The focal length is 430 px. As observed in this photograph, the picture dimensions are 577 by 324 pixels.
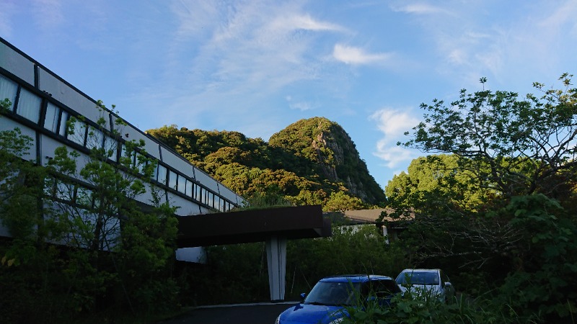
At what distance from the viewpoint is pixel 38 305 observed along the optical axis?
11836 mm

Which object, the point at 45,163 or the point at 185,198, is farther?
the point at 185,198

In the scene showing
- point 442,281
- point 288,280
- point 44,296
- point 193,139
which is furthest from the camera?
point 193,139

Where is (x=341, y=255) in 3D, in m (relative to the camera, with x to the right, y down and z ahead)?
(3.36, 5.92, 27.47)

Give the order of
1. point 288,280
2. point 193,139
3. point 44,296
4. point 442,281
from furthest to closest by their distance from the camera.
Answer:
point 193,139 > point 288,280 > point 442,281 > point 44,296

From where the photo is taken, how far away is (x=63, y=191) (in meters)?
15.6

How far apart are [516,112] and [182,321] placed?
13812 mm

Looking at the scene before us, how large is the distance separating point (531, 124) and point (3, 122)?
1680 centimetres

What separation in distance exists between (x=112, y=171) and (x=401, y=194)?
9.86 meters

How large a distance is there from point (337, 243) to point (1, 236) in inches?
749

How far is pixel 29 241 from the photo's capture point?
43.9ft

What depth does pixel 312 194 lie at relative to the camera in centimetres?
6275

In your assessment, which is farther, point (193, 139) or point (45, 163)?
point (193, 139)

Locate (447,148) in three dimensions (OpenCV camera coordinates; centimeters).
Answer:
(515, -43, 1402)

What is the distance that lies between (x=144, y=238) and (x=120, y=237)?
2.73 feet

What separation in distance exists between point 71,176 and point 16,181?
3.69m

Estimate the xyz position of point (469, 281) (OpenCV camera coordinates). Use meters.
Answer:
(5.51, 3.64, 13.20)

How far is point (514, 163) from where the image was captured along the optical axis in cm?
1421

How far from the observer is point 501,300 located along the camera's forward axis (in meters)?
7.19

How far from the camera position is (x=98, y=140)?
1988cm

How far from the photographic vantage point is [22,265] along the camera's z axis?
537 inches

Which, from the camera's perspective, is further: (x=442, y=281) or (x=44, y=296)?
(x=442, y=281)

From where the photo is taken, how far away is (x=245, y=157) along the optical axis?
66062mm
